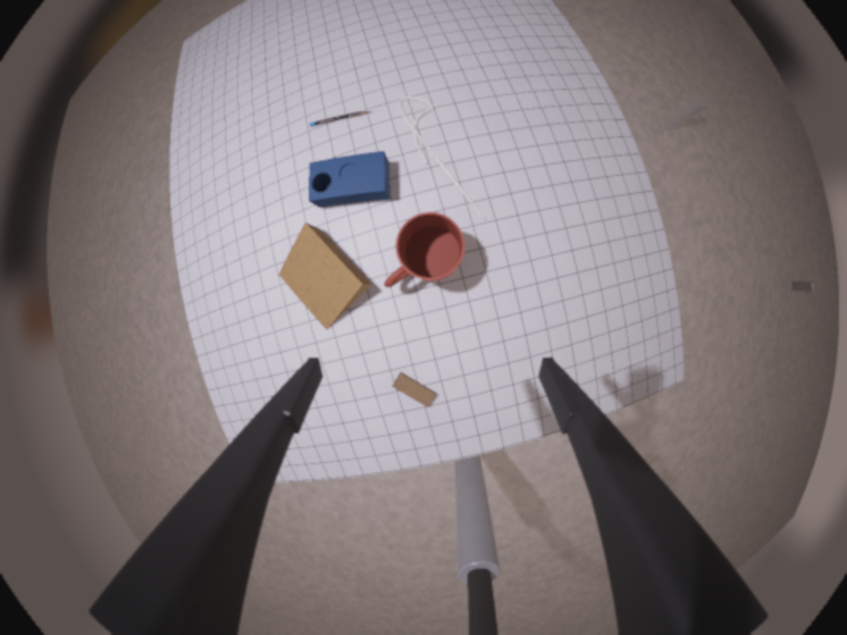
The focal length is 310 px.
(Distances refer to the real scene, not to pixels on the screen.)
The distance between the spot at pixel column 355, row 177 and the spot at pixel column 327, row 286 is 160 mm.
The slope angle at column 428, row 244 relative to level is 0°.
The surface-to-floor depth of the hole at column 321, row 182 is 38 mm.
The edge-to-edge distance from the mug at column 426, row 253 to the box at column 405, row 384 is 129 mm.
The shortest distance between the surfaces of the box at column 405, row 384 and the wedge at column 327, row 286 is 124 mm.
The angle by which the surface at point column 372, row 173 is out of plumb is 90°.
